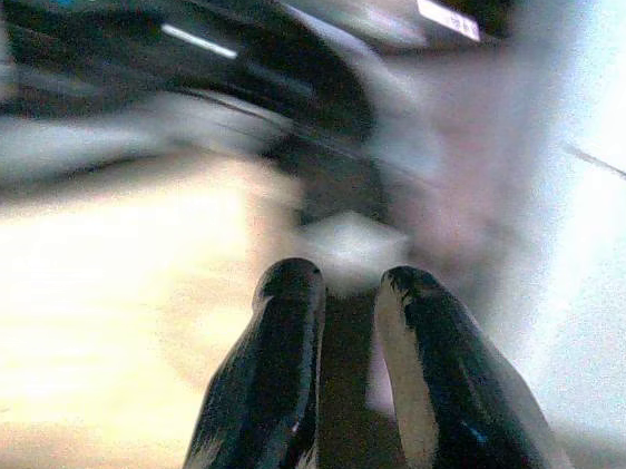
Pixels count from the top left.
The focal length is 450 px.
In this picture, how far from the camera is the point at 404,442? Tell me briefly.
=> Seen from the camera, the point at 404,442 lies at a depth of 73 millimetres.
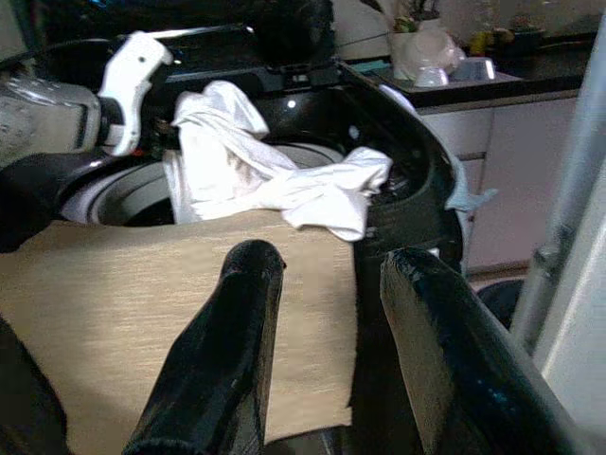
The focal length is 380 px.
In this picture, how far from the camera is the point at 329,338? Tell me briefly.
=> Seen from the camera, the point at 329,338 lies at a depth of 386 millimetres.
